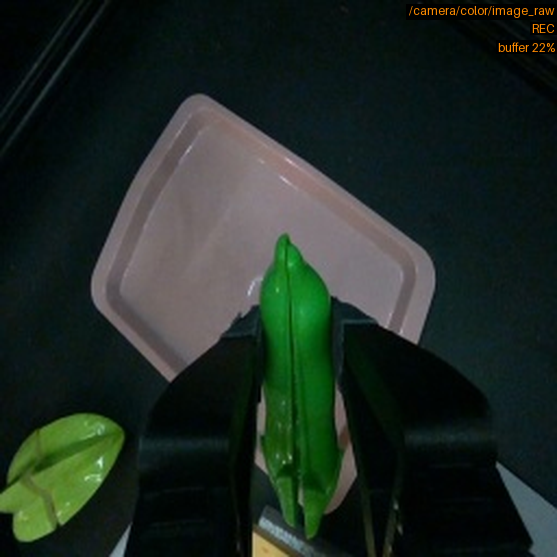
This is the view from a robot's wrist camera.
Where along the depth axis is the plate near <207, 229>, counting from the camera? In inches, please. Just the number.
10.9
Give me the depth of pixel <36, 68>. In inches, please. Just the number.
12.8
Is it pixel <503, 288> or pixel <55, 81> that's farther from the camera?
pixel <55, 81>
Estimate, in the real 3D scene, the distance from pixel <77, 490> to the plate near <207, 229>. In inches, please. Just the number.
6.5
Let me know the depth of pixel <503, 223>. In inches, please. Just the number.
9.9
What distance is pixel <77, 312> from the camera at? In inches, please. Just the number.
11.2
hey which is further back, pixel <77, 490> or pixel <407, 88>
pixel <407, 88>
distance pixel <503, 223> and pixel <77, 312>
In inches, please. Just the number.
13.4
